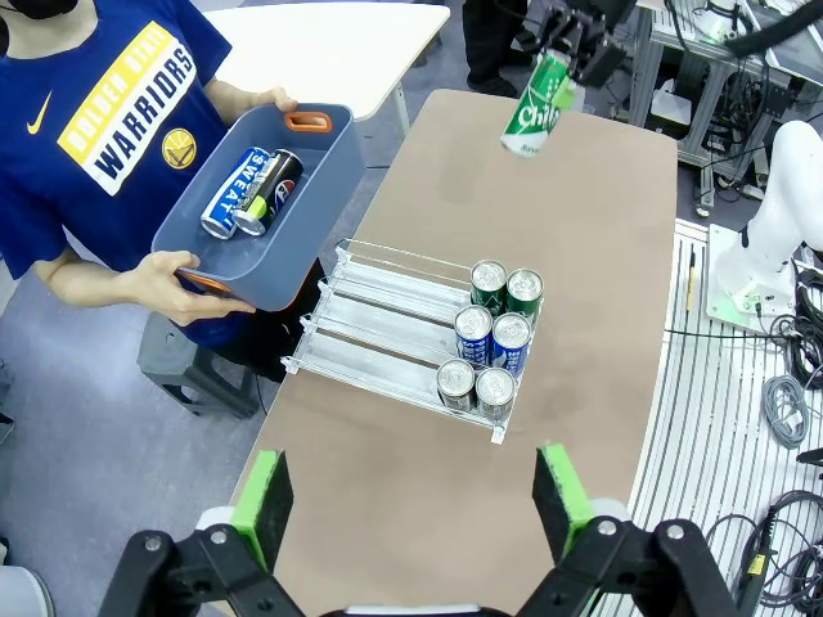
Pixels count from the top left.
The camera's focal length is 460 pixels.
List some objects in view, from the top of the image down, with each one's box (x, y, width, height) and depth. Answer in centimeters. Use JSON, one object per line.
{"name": "white table", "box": [206, 3, 244, 131], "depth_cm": 117.5}
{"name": "blue soda can", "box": [201, 147, 69, 93], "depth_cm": 56.6}
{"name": "black soda can", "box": [234, 149, 69, 88], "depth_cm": 57.5}
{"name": "white table", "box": [629, 220, 194, 366], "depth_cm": 73.0}
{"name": "silver can rack", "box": [283, 239, 234, 206], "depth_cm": 78.8}
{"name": "blue soda can", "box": [454, 306, 39, 63], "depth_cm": 61.4}
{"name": "blue soda can", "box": [493, 312, 38, 66], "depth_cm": 60.1}
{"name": "gray plastic stool", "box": [138, 314, 122, 105], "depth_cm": 138.4}

